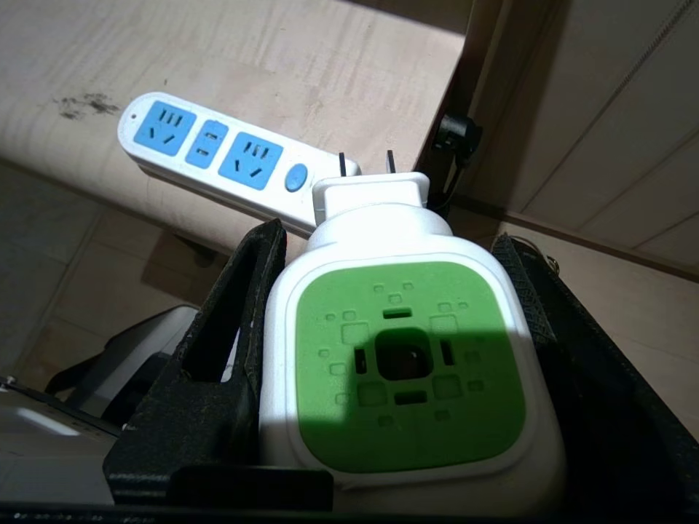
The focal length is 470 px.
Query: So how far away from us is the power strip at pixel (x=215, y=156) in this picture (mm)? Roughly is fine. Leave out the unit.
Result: 325
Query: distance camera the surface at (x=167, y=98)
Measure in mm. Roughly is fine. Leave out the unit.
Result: 340
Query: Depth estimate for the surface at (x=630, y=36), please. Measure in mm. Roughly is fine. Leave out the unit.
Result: 499
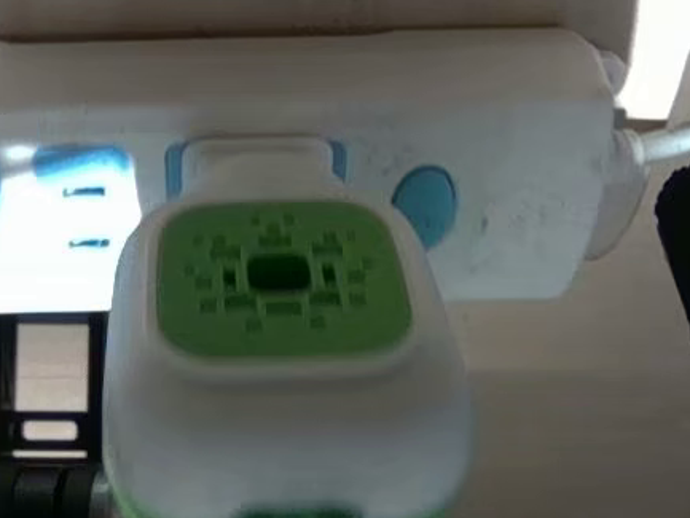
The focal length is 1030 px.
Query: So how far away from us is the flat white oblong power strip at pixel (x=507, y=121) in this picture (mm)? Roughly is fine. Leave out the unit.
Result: 212
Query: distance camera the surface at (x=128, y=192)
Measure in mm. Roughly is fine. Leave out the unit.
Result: 210
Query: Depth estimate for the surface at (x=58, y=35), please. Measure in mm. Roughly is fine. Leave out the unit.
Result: 214
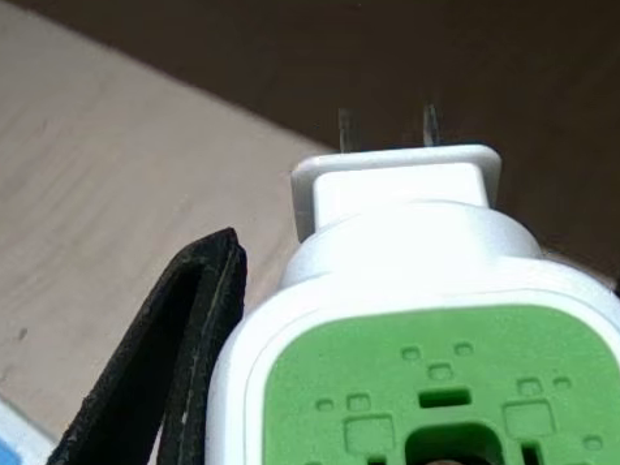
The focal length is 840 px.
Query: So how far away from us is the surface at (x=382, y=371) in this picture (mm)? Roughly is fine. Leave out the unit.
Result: 90
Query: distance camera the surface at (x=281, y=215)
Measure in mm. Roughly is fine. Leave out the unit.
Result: 306
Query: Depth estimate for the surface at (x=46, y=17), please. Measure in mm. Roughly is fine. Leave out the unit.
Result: 407
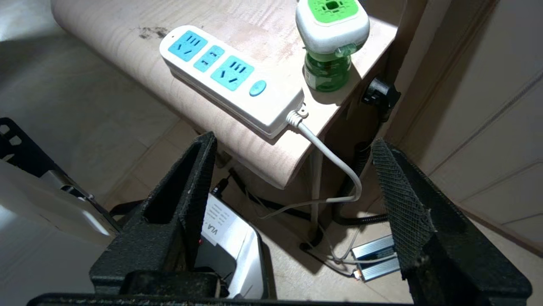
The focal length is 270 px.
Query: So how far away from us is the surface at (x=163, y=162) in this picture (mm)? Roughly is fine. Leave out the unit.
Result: 1139
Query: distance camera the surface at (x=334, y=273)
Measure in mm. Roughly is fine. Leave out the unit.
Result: 888
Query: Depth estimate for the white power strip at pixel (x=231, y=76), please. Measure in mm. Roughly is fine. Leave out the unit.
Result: 278
